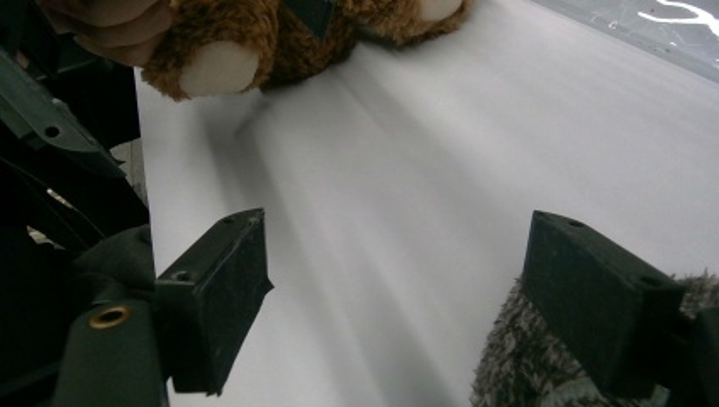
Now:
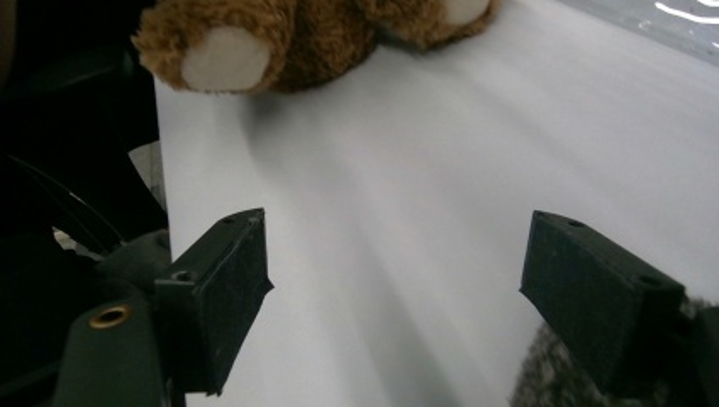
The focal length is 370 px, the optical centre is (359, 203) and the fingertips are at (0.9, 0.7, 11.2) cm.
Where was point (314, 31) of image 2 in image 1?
[294, 27]
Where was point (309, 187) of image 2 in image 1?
[293, 183]
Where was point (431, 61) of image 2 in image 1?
[408, 58]
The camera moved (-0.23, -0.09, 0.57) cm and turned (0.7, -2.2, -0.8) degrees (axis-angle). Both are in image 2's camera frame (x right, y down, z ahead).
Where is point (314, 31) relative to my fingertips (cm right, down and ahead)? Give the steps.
In image 1: (294, 27)
Lens distortion: small
With the camera's turn undone = (294, 27) rotated by (-0.7, 2.2, 0.8) degrees = (311, 33)
Shift in x = 311 - 314 = -3 px, too small to triangulate
Depth ≈ 25.4 cm
Right of the camera = (x - centre x) * depth / focal length = (314 - 359) * 25.4 / 370 = -3.1 cm
Down from the camera = (y - centre y) * depth / focal length = (31 - 203) * 25.4 / 370 = -11.8 cm
From the fingertips = (right, down, depth) - fingertips = (-3.1, -11.8, 25.4) - (0.9, 0.7, 11.2) = (-4.0, -12.5, 14.2) cm
Would closing now pinch that exact spot? no
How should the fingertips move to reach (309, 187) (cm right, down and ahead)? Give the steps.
In image 1: (293, 183)
Lens distortion: small
With the camera's turn undone = (293, 183) rotated by (-0.7, 2.2, 0.8) degrees = (308, 187)
Shift in x = 308 - 309 = -1 px, too small to triangulate
Depth ≈ 21.6 cm
Right of the camera = (x - centre x) * depth / focal length = (309 - 359) * 21.6 / 370 = -2.9 cm
Down from the camera = (y - centre y) * depth / focal length = (187 - 203) * 21.6 / 370 = -0.9 cm
From the fingertips = (right, down, depth) - fingertips = (-2.9, -0.9, 21.6) - (0.9, 0.7, 11.2) = (-3.8, -1.6, 10.4) cm
Would closing now pinch that exact spot? no
